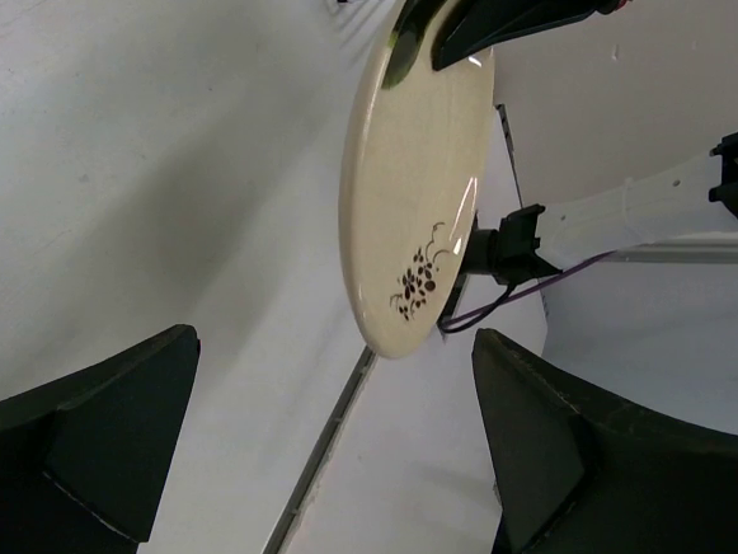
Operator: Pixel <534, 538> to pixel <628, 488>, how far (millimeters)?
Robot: Approximately 42 millimeters.
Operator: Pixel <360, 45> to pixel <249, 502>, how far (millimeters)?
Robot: Approximately 437 millimeters.
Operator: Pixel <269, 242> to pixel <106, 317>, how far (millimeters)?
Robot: Approximately 147 millimeters.
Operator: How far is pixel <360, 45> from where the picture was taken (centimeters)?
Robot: Approximately 50.3 centimeters.
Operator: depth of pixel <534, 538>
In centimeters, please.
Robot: Approximately 10.0 centimeters.
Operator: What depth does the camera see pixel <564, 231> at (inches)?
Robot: Approximately 21.7 inches.
